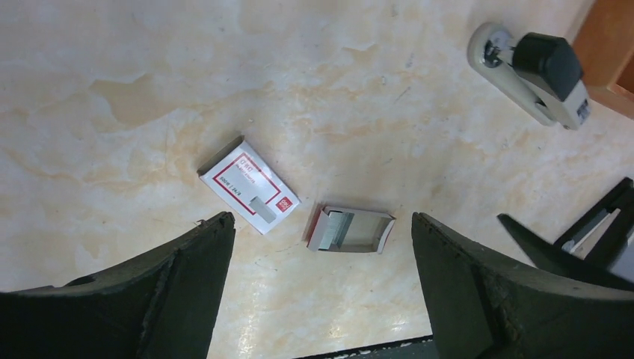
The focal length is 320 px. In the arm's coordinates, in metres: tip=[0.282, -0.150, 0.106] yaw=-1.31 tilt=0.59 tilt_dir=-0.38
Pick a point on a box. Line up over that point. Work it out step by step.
Box: pixel (236, 173)
Going straight down, the gripper lands at: (271, 156)
Offset right in the image ≈ -0.027 m
Offset up in the image ≈ -0.004 m
Image right, in the arm's axes = (cos(yaw), sin(yaw)) = (cos(-1.31), sin(-1.31)) = (0.258, -0.966)
Image up, in the arm's axes = (-sin(yaw), cos(yaw)) = (0.966, 0.258)
Move = offset right × image right + offset up × image up = -0.027 × (0.258, -0.966) + (-0.004) × (0.966, 0.258) = (-0.011, 0.025) m
New position = tip + move = (0.282, -0.150) + (-0.011, 0.025) = (0.271, -0.125) m
Length of the move = √((-0.011)² + 0.025²) = 0.027 m
Lined up to begin with (within 0.02 m)? 0.027 ≥ 0.02, so no
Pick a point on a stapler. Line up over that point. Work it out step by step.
Stapler: pixel (531, 66)
Going straight down, the gripper lands at: (271, 156)
Offset right in the image ≈ 0.175 m
Offset up in the image ≈ 0.061 m
Image right, in the arm's axes = (cos(yaw), sin(yaw)) = (cos(-1.31), sin(-1.31)) = (0.258, -0.966)
Image up, in the arm's axes = (-sin(yaw), cos(yaw)) = (0.966, 0.258)
Move = offset right × image right + offset up × image up = 0.175 × (0.258, -0.966) + 0.061 × (0.966, 0.258) = (0.104, -0.153) m
New position = tip + move = (0.282, -0.150) + (0.104, -0.153) = (0.386, -0.303) m
Length of the move = √(0.104² + (-0.153)²) = 0.185 m
Lined up to begin with (within 0.02 m)? 0.185 ≥ 0.02, so no
